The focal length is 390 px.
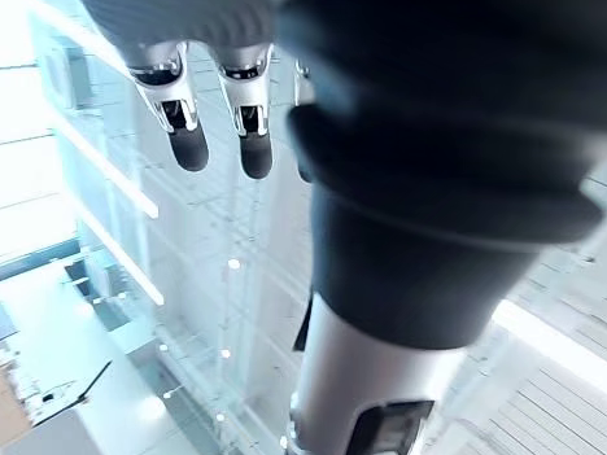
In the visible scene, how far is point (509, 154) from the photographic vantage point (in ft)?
0.164

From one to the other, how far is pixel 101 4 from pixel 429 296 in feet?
0.227

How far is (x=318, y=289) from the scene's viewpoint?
3.09 inches

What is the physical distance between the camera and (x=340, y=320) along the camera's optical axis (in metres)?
0.076

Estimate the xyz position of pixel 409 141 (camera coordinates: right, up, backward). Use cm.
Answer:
(1.4, 1.1, -5.2)

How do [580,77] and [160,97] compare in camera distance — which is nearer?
[580,77]

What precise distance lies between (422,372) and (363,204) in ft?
0.132

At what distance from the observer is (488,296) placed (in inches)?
2.52

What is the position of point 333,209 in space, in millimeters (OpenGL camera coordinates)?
(5, 3, -63)

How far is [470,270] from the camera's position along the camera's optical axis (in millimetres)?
60

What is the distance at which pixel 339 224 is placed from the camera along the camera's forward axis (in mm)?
62

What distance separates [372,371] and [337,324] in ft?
0.038

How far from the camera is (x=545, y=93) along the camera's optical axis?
0.045 meters

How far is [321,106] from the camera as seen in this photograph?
5.9 cm

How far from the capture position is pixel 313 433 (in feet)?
0.289

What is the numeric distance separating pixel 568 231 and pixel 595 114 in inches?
0.63

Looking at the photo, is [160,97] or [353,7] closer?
[353,7]

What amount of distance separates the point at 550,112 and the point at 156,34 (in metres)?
0.063

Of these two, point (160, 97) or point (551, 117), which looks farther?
point (160, 97)

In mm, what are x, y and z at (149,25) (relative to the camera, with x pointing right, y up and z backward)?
(-25, 33, -66)
